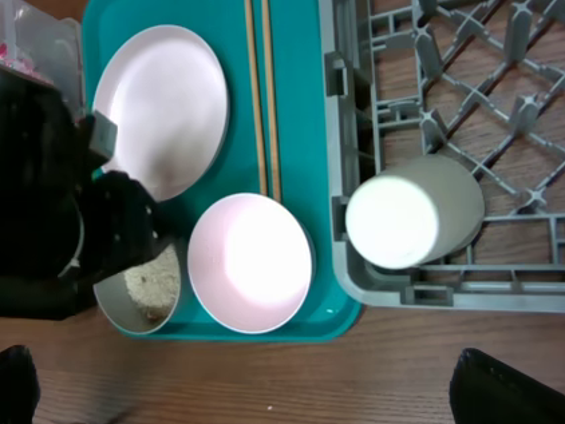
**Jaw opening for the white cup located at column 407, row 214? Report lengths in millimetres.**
approximately 59 millimetres

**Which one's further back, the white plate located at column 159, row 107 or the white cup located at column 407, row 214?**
the white plate

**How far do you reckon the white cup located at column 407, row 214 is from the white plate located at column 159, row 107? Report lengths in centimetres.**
approximately 31.3 centimetres

